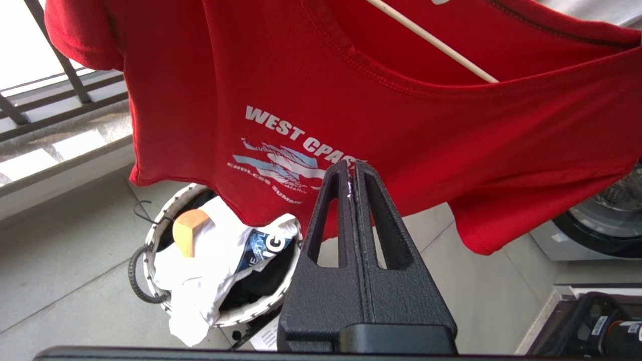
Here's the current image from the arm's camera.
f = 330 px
For this image, is the camera closer to pixel x=0, y=237 or not, when compared with the white printed garment at x=200, y=261?
=> No
Find the depth of pixel x=258, y=260. Give it in cm. Digits only.
=> 80
Less than 60 centimetres between the lens and pixel x=143, y=221?
=> No
